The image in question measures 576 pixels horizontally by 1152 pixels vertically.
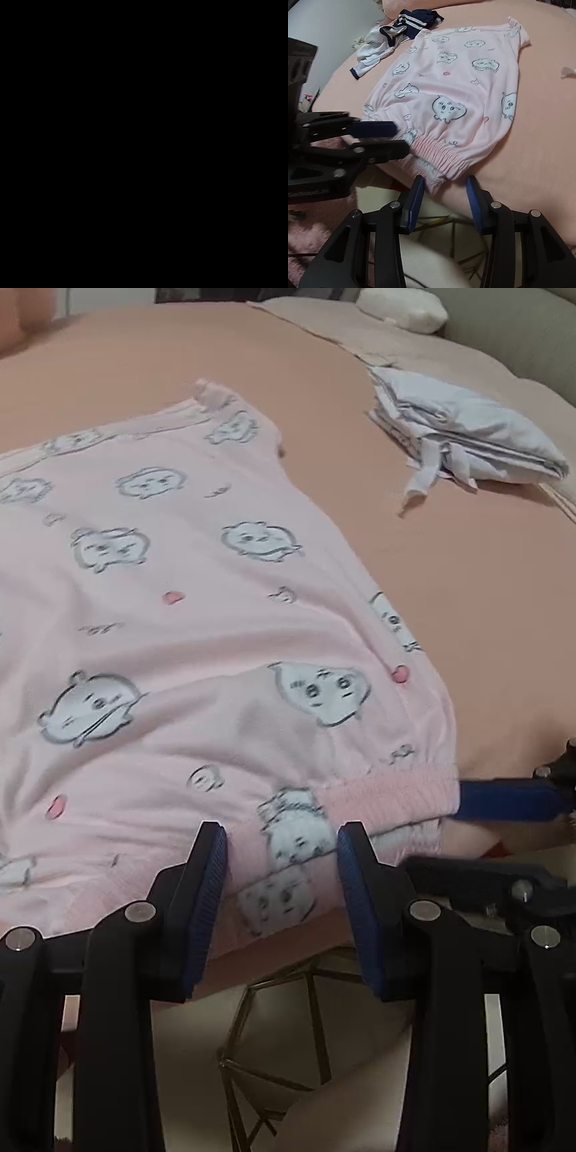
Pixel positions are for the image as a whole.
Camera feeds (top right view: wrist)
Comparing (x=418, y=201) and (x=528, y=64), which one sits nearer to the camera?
(x=418, y=201)

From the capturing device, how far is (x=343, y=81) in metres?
0.42

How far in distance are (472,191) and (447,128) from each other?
0.213 feet

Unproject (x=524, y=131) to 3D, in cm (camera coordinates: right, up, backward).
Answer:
(10.0, 1.4, -12.4)

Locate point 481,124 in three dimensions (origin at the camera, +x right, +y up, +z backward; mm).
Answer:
(49, 20, -129)

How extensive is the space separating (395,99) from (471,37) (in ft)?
0.70

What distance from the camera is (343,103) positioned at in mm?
318

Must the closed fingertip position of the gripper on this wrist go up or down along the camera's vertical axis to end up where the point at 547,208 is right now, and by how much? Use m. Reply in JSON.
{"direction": "down", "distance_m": 0.025}

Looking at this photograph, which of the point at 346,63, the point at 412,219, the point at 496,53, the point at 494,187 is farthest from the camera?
the point at 346,63

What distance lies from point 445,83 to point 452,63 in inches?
2.14

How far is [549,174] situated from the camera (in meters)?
0.10

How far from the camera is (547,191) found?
9.1 centimetres

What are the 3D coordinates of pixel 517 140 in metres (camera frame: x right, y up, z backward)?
(0.090, 0.005, -0.124)

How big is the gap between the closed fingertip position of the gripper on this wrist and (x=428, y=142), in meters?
0.04

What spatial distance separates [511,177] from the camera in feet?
0.37

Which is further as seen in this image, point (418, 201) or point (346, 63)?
point (346, 63)

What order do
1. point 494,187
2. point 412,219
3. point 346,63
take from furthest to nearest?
1. point 346,63
2. point 494,187
3. point 412,219

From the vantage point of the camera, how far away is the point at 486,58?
170 millimetres

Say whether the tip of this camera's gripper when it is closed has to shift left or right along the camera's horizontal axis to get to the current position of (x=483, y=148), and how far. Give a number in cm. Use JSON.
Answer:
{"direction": "right", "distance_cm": 3.2}

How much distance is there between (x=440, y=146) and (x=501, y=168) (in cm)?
6.4

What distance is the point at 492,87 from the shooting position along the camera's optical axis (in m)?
0.14

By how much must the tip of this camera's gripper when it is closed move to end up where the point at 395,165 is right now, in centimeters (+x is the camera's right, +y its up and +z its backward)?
(-5.4, 1.4, -2.1)

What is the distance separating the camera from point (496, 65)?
0.16 m

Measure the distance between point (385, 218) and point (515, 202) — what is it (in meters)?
0.11

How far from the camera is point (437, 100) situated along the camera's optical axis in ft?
0.48

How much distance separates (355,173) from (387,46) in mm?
425

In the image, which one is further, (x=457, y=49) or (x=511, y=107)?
(x=457, y=49)
